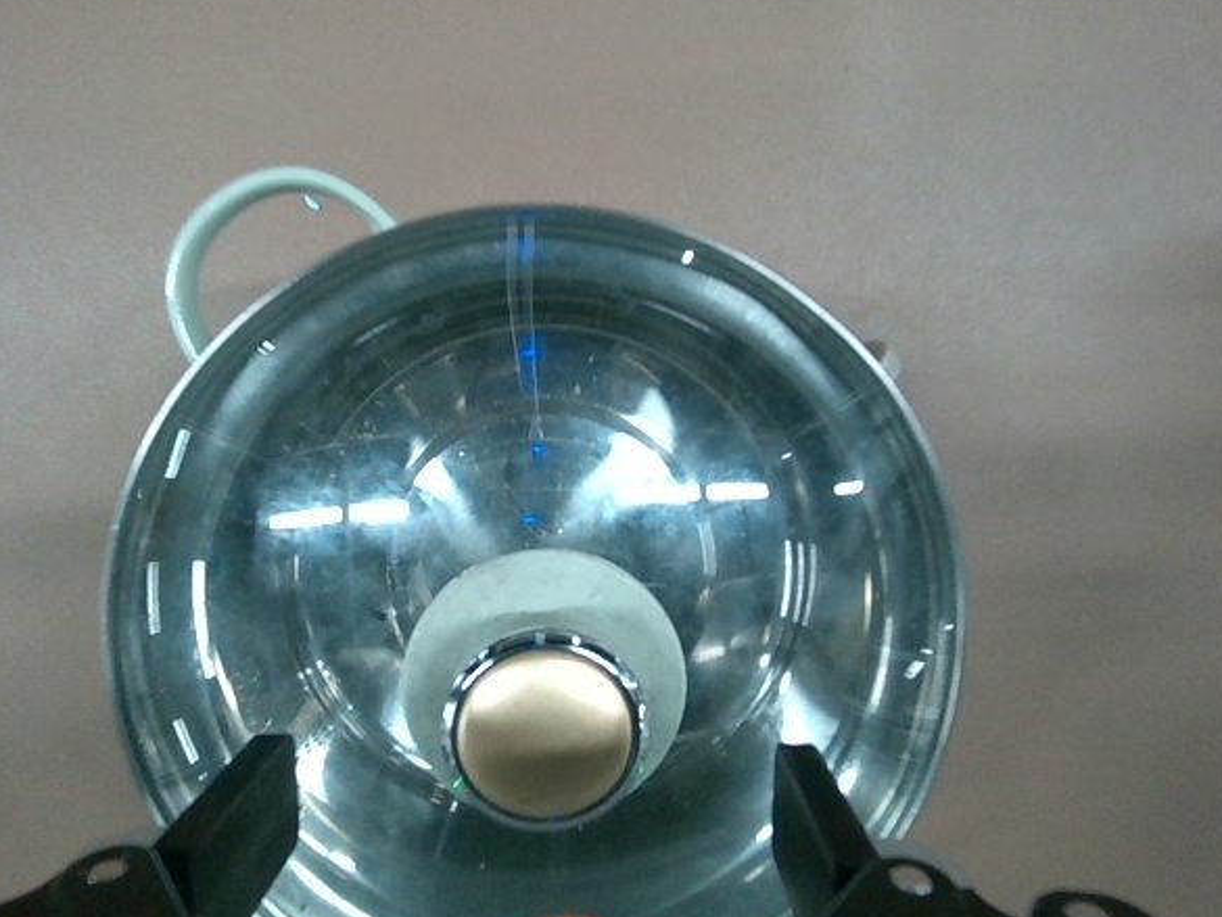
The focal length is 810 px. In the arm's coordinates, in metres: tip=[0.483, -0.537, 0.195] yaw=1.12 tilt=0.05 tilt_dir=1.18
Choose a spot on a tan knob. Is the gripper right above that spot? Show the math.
Tan knob: at (546, 721)
Where the gripper would land: (536, 770)
Gap right in the image ≈ 0.002 m
Gap up in the image ≈ 0.010 m
Image right, in the arm's axes = (cos(yaw), sin(yaw)) = (cos(1.12), sin(1.12)) = (0.436, 0.900)
Image up, in the arm's axes = (-sin(yaw), cos(yaw)) = (-0.900, 0.436)
Move = gap right × image right + gap up × image up = 0.002 × (0.436, 0.900) + 0.010 × (-0.900, 0.436) = (-0.008, 0.006) m
Target = tip + move = (0.483, -0.537) + (-0.008, 0.006) = (0.475, -0.531) m
Length of the move = √((-0.008)² + 0.006²) = 0.010 m
Lined up (within 0.02 m)? 0.010 < 0.02, so yes
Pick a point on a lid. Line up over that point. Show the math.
Lid: at (686, 491)
Where the gripper would land: (536, 770)
Gap right in the image ≈ 0.044 m
Gap up in the image ≈ 0.050 m
Image right, in the arm's axes = (cos(yaw), sin(yaw)) = (cos(1.12), sin(1.12)) = (0.436, 0.900)
Image up, in the arm's axes = (-sin(yaw), cos(yaw)) = (-0.900, 0.436)
Move = gap right × image right + gap up × image up = 0.044 × (0.436, 0.900) + 0.050 × (-0.900, 0.436) = (-0.026, 0.061) m
Target = tip + move = (0.483, -0.537) + (-0.026, 0.061) = (0.457, -0.476) m
Length of the move = √((-0.026)² + 0.061²) = 0.066 m
Already lined up (within 0.02 m)? 0.066 ≥ 0.02, so no
